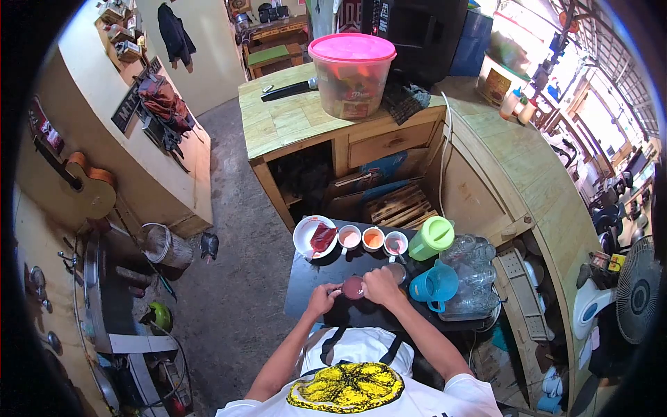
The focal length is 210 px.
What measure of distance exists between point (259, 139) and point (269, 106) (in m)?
0.177

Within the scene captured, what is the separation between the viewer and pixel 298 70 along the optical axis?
82.0 centimetres

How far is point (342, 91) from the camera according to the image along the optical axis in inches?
22.27

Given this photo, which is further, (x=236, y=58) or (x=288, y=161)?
(x=236, y=58)

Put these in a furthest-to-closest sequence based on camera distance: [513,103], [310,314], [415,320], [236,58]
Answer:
[236,58] → [513,103] → [310,314] → [415,320]

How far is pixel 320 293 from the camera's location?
0.588 metres

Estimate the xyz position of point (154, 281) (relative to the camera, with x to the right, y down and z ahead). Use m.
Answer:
(-1.625, 0.621, 1.224)

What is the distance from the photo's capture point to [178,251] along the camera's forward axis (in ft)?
4.165

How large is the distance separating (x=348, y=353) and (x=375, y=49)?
82.7cm

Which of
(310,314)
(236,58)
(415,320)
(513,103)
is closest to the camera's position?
(415,320)

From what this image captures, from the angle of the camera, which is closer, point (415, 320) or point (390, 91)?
point (415, 320)

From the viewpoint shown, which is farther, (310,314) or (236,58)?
(236,58)

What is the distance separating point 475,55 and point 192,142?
6.939ft

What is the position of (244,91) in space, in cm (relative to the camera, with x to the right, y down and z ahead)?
(-43.5, -52.8, 77.3)

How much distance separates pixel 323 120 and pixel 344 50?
0.250 m

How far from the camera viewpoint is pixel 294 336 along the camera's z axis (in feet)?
1.485

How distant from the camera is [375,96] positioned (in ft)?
1.940

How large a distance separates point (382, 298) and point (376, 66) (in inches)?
24.62

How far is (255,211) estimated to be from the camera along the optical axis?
1.634 m

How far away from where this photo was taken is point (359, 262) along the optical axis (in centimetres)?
77.2

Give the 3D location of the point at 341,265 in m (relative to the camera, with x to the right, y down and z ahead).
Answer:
(-0.002, 0.204, 0.766)

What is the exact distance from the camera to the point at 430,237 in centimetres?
59.4

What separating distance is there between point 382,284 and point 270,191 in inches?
20.25
